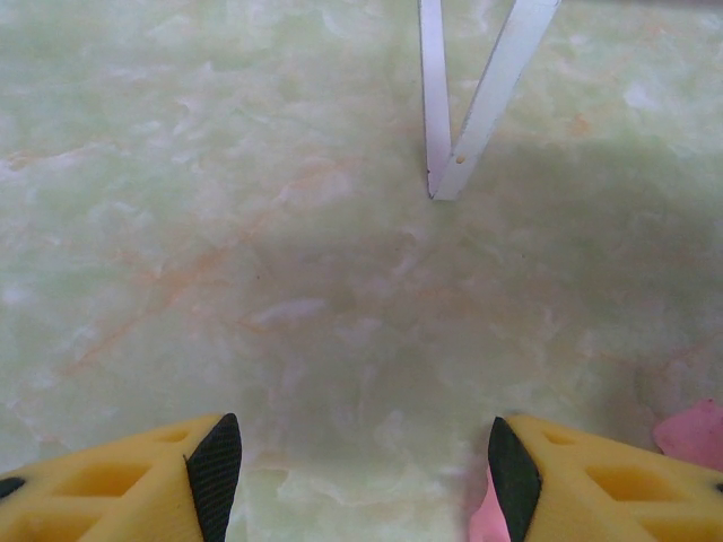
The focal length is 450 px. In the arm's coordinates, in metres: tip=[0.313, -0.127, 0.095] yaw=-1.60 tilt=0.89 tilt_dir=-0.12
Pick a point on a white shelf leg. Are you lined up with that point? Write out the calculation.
White shelf leg: at (528, 19)
Where the gripper would land if it went straight down: (343, 425)
Gap right in the image ≈ 0.039 m
Gap up in the image ≈ 0.097 m
Image right, in the arm's axes = (cos(yaw), sin(yaw)) = (cos(-1.60), sin(-1.60)) = (-0.029, -1.000)
Image up, in the arm's axes = (-sin(yaw), cos(yaw)) = (1.000, -0.029)
Move = gap right × image right + gap up × image up = 0.039 × (-0.029, -1.000) + 0.097 × (1.000, -0.029) = (0.096, -0.042) m
New position = tip + move = (0.313, -0.127) + (0.096, -0.042) = (0.409, -0.169) m
Distance to move = √(0.096² + (-0.042)²) = 0.105 m
Lined up (within 0.02 m)? 0.105 ≥ 0.02, so no
